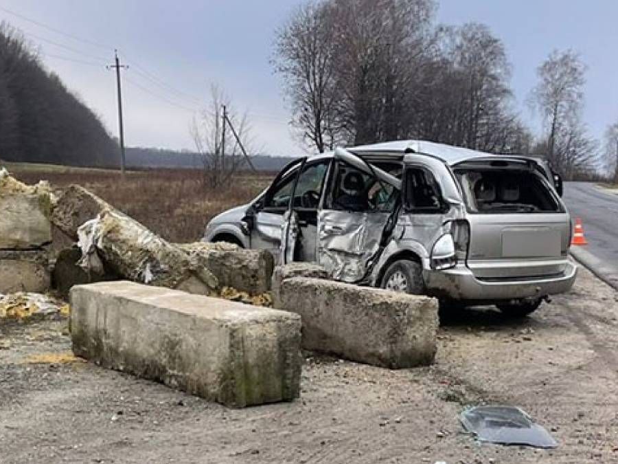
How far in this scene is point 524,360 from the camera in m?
7.67

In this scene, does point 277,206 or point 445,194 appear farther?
point 277,206

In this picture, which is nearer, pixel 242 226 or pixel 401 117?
pixel 242 226

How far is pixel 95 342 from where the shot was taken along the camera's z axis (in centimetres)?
697

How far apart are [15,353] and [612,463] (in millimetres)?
4991

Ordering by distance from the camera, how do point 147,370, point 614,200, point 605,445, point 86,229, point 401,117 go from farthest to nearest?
point 614,200 > point 401,117 > point 86,229 > point 147,370 > point 605,445

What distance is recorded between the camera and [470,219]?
329 inches

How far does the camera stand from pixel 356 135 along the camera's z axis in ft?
116

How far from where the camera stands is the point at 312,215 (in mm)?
9828

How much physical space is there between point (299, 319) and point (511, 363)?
2.42 m

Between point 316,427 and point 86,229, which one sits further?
point 86,229

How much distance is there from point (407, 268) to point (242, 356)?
10.9ft

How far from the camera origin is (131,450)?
16.3ft

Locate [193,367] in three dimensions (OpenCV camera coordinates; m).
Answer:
(-0.80, 0.94, 5.98)

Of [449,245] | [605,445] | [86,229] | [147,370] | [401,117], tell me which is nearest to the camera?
[605,445]

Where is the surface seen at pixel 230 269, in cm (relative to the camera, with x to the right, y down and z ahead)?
(-94, 45, 1021)

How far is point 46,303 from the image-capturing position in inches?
377

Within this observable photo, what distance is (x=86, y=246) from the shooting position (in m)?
9.96

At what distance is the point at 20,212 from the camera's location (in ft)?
33.1

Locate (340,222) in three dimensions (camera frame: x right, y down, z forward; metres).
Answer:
(0.35, -0.11, 9.42)

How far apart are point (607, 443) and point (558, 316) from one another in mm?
4912

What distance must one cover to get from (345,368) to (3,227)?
4960 millimetres

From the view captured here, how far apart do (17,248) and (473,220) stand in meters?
5.36
